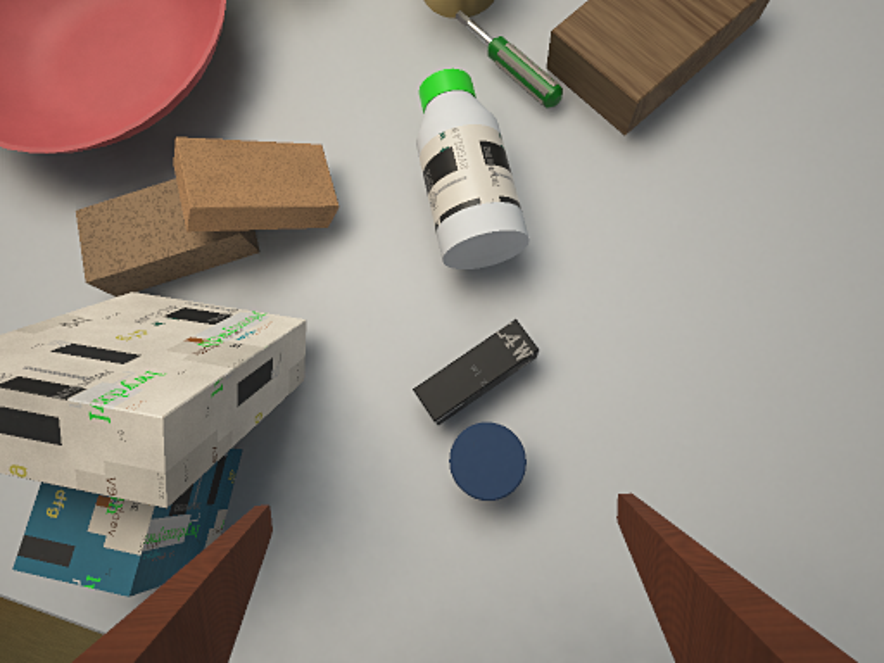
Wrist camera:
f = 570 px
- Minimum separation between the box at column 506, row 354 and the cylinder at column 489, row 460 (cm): 1.1 cm
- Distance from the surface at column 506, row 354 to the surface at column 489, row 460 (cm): 5.1 cm
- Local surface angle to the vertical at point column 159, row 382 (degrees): 31°
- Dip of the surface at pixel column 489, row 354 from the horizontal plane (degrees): 0°
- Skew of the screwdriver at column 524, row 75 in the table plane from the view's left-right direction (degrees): 48°
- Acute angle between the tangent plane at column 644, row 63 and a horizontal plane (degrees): 0°
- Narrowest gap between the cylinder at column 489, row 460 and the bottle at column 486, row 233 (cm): 8.4 cm
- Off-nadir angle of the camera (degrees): 15°
